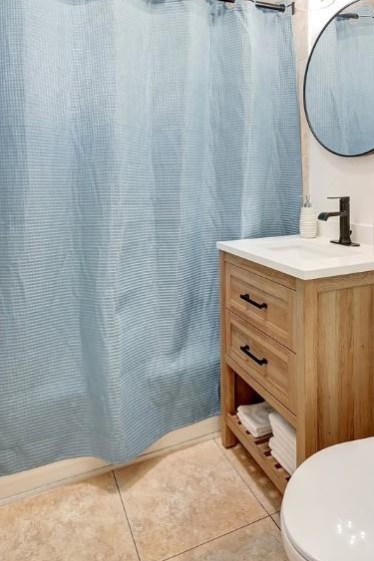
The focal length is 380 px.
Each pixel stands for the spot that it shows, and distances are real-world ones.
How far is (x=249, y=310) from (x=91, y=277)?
0.62 metres

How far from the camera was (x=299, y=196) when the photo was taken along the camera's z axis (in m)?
1.78

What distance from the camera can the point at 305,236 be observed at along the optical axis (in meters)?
1.68

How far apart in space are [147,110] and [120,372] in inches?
41.4

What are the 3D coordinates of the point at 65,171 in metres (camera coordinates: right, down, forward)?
(-0.46, -0.41, 1.41)

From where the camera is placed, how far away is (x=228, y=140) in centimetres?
166

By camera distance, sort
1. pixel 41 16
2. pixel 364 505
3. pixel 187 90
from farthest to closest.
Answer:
pixel 187 90 → pixel 41 16 → pixel 364 505

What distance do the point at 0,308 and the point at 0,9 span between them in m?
1.04

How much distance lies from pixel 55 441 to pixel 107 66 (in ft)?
4.78

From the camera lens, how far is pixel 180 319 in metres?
1.74

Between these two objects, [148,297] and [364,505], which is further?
[148,297]

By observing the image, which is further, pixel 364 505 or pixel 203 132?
pixel 203 132

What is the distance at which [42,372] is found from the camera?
1514mm

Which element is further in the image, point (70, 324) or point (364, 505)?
point (70, 324)

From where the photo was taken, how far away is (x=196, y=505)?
1.51m

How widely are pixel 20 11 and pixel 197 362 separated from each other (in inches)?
60.6

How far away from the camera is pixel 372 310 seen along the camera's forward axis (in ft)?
4.01

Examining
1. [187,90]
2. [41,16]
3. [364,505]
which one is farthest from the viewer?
[187,90]

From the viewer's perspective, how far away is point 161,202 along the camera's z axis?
5.21ft

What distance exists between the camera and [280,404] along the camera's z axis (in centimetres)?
131

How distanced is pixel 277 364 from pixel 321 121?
1038 mm

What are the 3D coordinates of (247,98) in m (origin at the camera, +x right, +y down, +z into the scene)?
(0.27, -0.80, 1.60)

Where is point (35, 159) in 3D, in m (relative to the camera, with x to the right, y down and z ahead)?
(-0.54, -0.43, 1.34)
